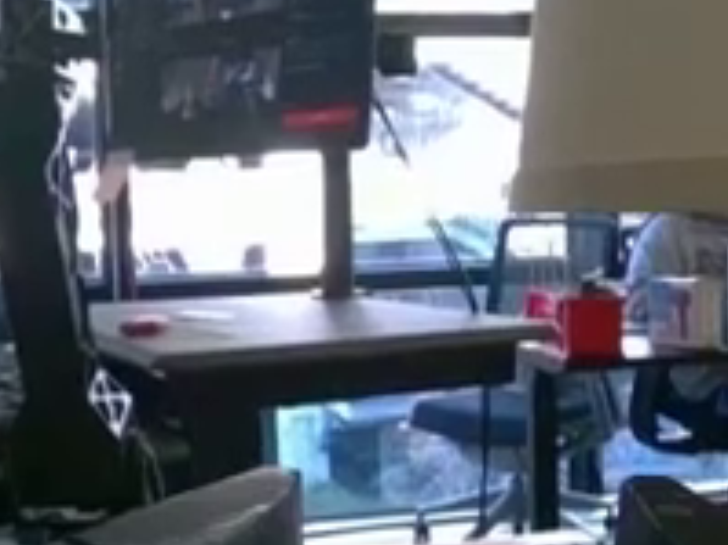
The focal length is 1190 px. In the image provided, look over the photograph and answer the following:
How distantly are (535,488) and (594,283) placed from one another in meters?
0.669

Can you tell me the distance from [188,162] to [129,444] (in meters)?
0.748

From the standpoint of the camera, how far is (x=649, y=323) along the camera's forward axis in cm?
267.9

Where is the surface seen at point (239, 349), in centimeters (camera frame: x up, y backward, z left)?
(-7.7, -117.9, 12.3)

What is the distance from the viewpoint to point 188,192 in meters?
3.371

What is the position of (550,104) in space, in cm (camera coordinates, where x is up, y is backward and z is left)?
(5.3, -38.2, -6.0)

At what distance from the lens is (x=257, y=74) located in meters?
1.339

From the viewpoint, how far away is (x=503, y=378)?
4.233 ft

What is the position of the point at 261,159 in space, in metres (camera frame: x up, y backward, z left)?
(0.124, -1.323, 0.113)

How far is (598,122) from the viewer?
357 millimetres

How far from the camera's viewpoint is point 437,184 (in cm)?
368.2

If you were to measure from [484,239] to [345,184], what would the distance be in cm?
202.8

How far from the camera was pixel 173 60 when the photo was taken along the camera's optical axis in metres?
1.475

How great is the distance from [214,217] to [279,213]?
0.617 feet

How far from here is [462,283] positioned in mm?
3617

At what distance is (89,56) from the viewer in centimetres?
60.5
